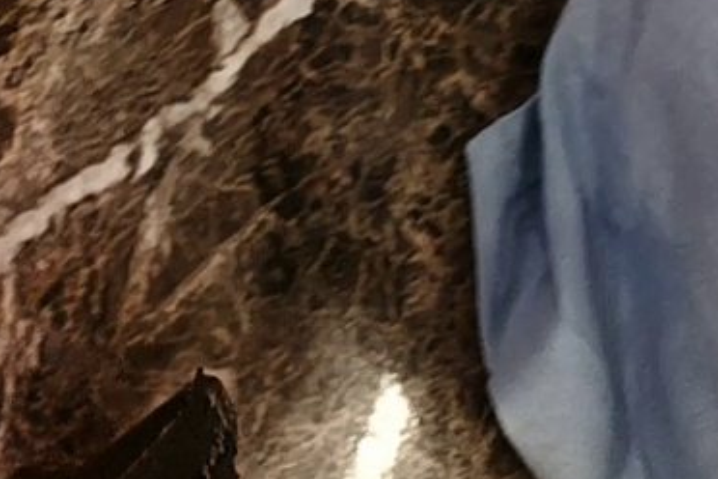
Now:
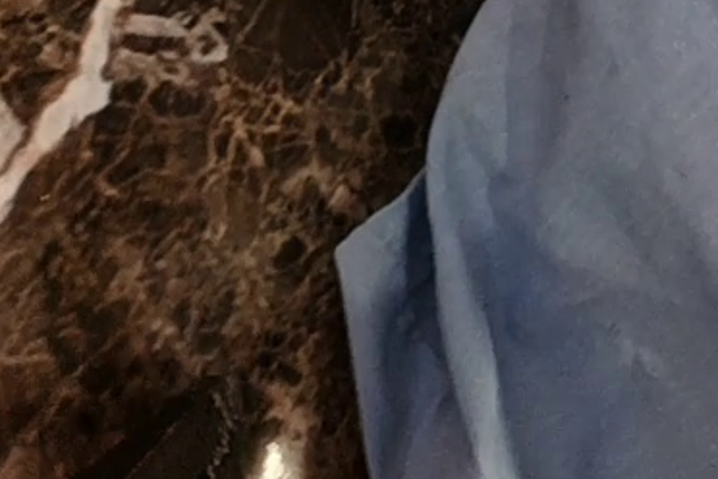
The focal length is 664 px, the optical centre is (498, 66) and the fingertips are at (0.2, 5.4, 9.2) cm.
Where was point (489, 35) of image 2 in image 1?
out of view
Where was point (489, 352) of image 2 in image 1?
[578, 226]
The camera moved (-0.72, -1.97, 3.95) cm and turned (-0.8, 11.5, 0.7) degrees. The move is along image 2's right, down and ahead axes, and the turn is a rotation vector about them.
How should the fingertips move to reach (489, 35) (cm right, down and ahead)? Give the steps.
Match in image 1: out of view, so can't triangulate
Depth by eye ≈ 12.1 cm
Right of the camera = (x − centre x) × depth / focal length = (489 − 498) × 12.1 / 664 = -0.2 cm
Down from the camera = (y − centre y) × depth / focal length = (35 − 66) × 12.1 / 664 = -0.6 cm
Offset = (right, down, depth) − fingertips = (-0.2, -0.6, 12.1) − (0.2, 5.4, 9.2) = (-0.4, -6.0, 2.9) cm
Between the fingers? no
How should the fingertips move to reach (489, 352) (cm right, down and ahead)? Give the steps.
Match in image 1: (578, 226)
Lens distortion: too large to triangulate
Depth by eye ≈ 10.5 cm
Right of the camera ≈ -0.2 cm
Down from the camera ≈ 4.8 cm
Offset = (right, down, depth) − fingertips = (-0.2, 4.8, 10.5) − (0.2, 5.4, 9.2) = (-0.4, -0.6, 1.3) cm
Between the fingers? maybe
